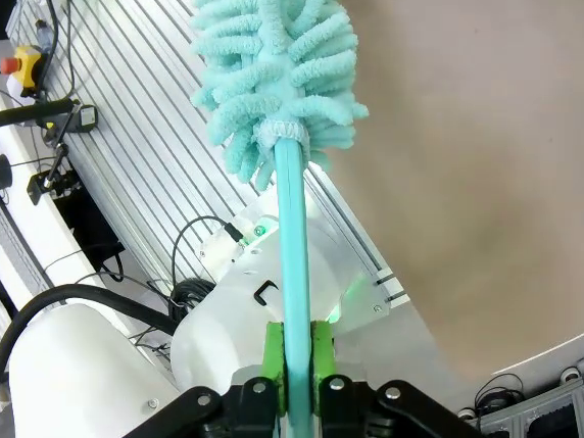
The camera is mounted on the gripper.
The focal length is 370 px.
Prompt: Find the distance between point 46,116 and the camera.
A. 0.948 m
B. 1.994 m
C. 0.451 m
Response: C. 0.451 m

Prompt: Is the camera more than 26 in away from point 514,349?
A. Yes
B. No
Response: B. No

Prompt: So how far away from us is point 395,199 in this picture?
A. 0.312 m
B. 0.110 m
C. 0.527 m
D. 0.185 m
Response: A. 0.312 m

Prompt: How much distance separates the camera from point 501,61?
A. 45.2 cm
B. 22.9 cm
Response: B. 22.9 cm

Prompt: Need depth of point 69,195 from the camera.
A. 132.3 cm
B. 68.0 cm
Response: B. 68.0 cm

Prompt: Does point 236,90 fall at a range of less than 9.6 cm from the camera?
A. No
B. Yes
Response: A. No

